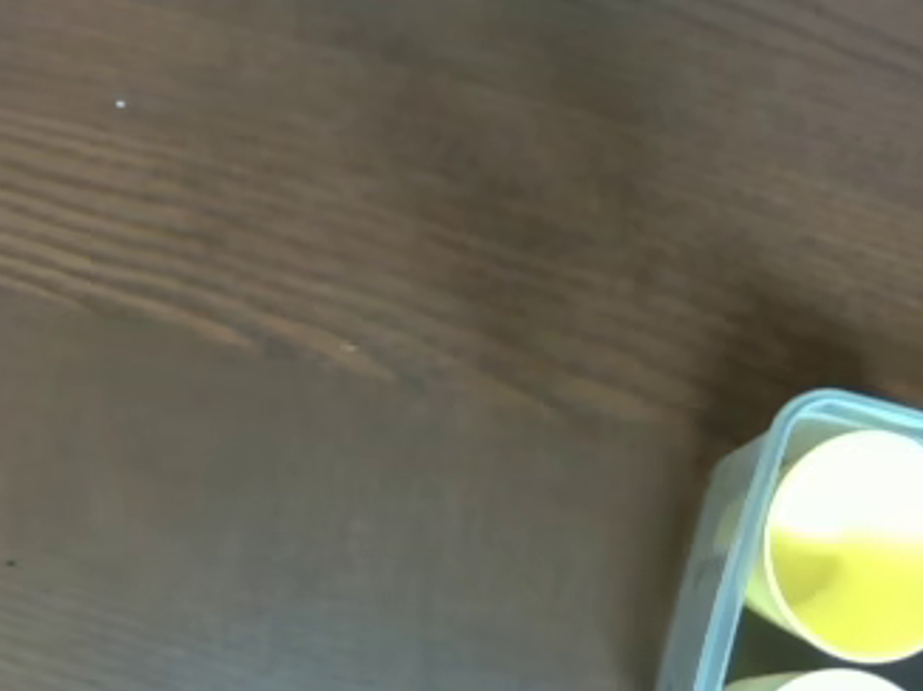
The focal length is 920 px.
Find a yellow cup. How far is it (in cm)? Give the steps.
Location: (870, 536)
Opposite edges: (821, 646), (921, 446)
Size in pixels = sqrt((921 - 821)^2 + (646 - 446)^2) = 224 px
Actual size: about 7.7 cm
Distance = focal length * actual size / size in pixels = 920 * 7.7 / 224 = 31.6 cm
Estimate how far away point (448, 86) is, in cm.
41.5
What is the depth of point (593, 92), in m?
0.419
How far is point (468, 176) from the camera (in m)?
0.411
